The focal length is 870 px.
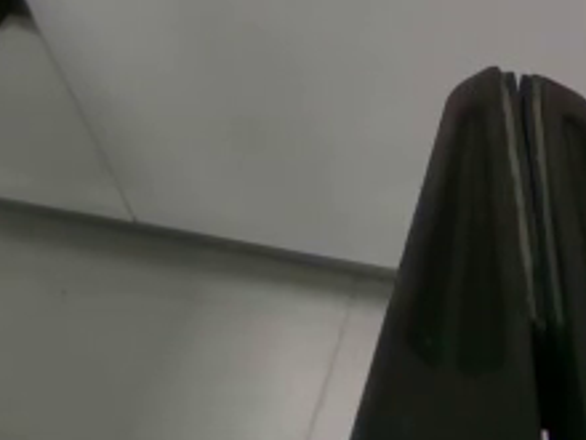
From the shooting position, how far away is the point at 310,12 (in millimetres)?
510

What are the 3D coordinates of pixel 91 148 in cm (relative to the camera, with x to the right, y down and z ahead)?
(-15.0, -5.6, 70.6)

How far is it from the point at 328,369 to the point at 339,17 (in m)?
0.38

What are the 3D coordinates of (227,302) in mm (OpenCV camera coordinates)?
(-56, 75, 845)

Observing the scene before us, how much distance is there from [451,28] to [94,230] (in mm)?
521

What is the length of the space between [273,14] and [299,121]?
0.312 ft

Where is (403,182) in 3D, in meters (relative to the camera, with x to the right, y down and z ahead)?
(0.079, -0.026, 0.617)

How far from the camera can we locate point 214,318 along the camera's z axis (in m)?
0.84

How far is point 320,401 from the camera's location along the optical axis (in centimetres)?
78.0

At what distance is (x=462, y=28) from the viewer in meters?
0.48

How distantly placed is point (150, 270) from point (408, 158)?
0.36 m

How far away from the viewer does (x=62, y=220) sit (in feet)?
3.03

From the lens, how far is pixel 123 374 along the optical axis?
823 millimetres

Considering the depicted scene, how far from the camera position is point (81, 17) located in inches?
22.67

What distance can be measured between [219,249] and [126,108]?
10.28 inches

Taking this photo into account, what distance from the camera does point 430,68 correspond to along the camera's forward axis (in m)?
0.52

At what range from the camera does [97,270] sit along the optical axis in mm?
886

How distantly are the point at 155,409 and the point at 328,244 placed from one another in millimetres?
218
